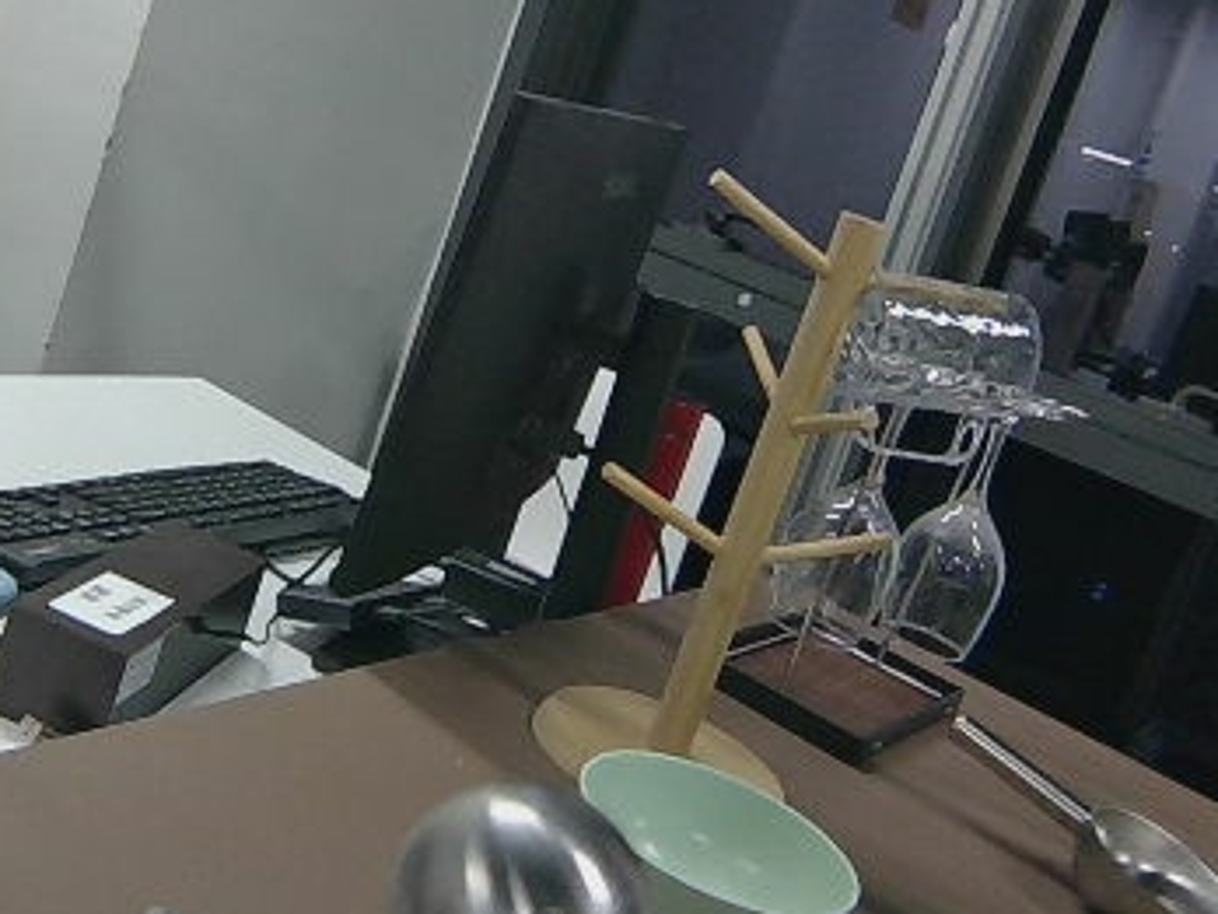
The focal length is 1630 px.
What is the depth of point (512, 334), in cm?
107.2
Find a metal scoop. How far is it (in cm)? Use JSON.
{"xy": [1142, 877], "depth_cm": 91.6}
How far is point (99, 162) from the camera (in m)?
2.44
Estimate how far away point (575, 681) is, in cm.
102.8
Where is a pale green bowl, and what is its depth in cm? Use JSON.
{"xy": [792, 884], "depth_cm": 77.2}
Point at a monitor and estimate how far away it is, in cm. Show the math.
Pixel: (540, 278)
Opposite edges: (431, 561), (610, 109)
Apparent size = sqrt((610 - 431)**2 + (561 - 109)**2) = 486 px
Physical size ~ 32.4 cm
Depth = focal length * physical size / apparent size = 1630 * 32.4 / 486 = 108.7 cm
